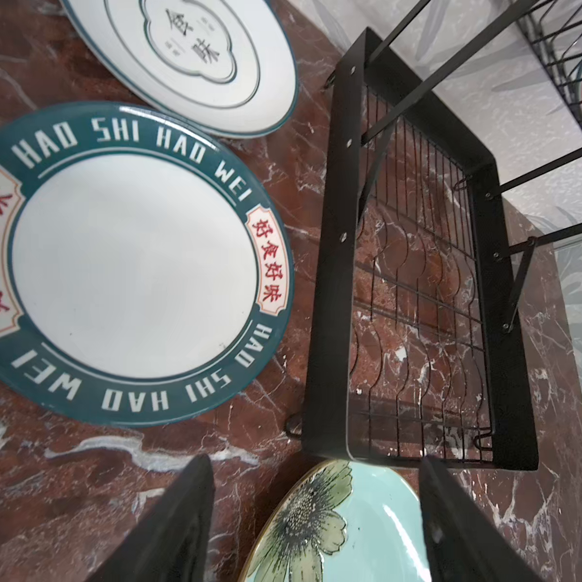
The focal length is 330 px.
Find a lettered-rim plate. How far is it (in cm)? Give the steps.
Location: (128, 268)
Endpoints: (62, 414), (165, 115)
Size in the image = sqrt((165 - 62)^2 + (414 - 115)^2) = 316 px
Actual size ≈ 19.3 cm
Depth = focal length * actual size / size in the image = 330 * 19.3 / 316 = 20.2 cm
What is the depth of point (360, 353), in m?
0.33
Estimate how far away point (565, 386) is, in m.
0.63
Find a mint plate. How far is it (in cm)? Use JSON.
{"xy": [340, 523], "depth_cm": 25.9}
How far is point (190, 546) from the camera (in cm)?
8.0
